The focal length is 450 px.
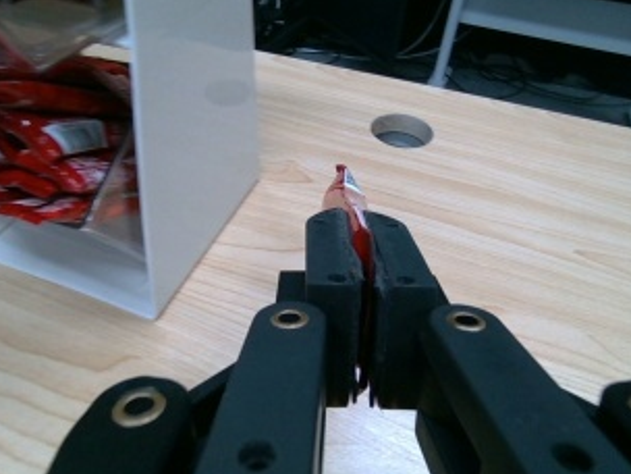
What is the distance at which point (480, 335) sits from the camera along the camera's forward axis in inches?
2.67

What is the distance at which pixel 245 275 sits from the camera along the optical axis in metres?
0.252

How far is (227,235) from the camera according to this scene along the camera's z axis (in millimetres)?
272

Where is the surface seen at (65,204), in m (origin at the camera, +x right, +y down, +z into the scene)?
(-0.090, -0.012, 0.162)

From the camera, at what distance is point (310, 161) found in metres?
0.328

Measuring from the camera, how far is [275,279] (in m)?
0.250

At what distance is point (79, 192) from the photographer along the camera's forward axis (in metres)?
0.167

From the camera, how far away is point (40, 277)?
0.798 feet

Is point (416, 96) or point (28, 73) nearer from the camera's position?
point (28, 73)

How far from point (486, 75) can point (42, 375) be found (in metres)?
1.992

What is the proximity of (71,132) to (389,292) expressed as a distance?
14.8 centimetres

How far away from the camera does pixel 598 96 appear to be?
70.23 inches

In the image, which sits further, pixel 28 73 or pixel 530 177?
pixel 530 177

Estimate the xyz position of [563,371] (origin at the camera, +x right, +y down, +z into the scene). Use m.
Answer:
(0.121, 0.065, 0.220)

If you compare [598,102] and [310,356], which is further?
[598,102]

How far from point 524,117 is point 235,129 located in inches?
10.39

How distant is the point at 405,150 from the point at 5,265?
10.66 inches
